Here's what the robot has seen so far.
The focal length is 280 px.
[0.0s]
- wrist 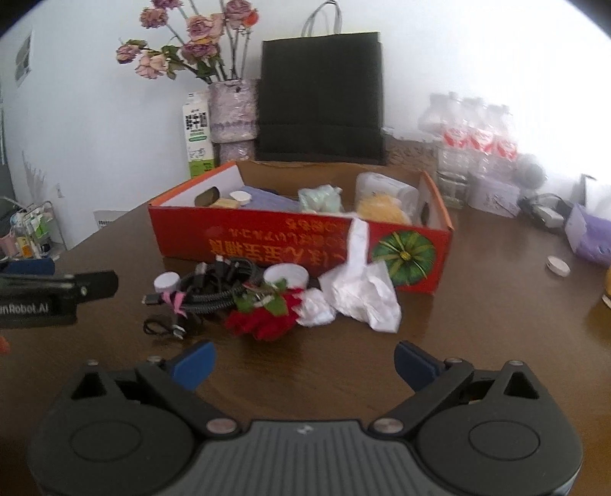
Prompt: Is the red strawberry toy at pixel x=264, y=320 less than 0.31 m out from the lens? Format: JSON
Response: {"answer": true}

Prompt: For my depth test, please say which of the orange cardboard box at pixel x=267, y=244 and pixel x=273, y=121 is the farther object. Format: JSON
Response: {"answer": "pixel x=273, y=121"}

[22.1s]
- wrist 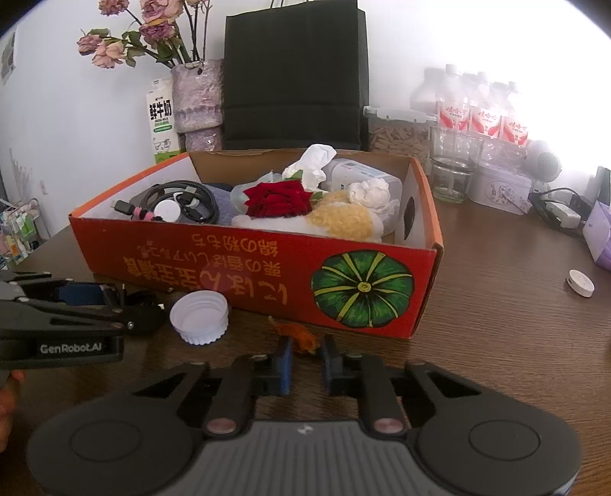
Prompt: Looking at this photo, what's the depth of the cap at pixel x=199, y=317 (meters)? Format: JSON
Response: {"answer_m": 0.183}

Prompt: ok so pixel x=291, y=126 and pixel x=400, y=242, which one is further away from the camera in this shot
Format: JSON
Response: {"answer": "pixel x=291, y=126"}

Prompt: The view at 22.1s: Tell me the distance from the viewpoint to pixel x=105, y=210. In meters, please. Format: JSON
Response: {"answer_m": 0.254}

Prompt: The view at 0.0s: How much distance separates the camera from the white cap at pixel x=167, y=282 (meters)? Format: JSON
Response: {"answer_m": 0.271}

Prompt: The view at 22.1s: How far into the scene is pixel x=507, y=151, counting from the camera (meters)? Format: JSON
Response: {"answer_m": 0.378}

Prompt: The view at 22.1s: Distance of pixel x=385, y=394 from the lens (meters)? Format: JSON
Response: {"answer_m": 0.069}

